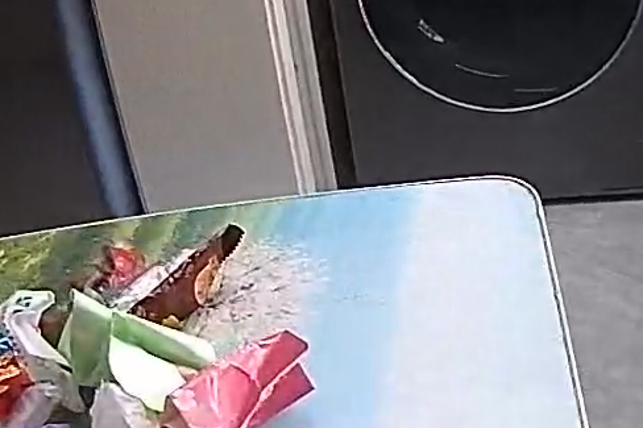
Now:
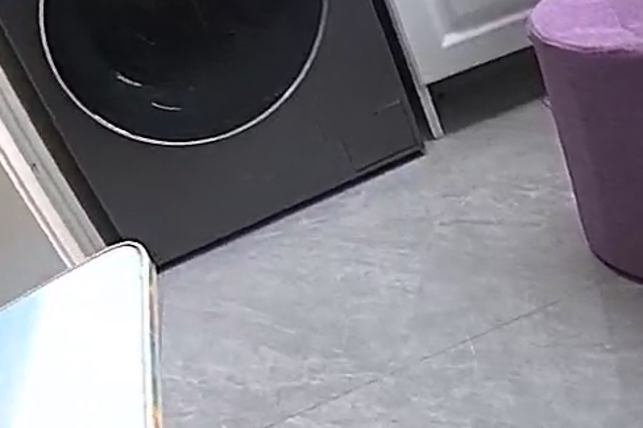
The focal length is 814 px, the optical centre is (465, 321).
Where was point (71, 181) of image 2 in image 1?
[327, 93]
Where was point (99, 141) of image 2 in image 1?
[371, 67]
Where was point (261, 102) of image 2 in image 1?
[539, 91]
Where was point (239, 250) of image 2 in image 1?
hidden
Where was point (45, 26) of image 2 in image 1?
out of view
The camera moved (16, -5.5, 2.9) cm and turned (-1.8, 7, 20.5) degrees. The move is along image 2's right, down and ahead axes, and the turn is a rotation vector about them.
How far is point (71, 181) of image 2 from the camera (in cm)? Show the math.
In image 1: (327, 93)
Lens distortion: too large to triangulate
Depth by eye ≈ 135.9 cm
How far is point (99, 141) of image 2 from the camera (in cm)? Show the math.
In image 1: (371, 67)
Lens distortion: too large to triangulate
Depth by eye ≈ 127.9 cm
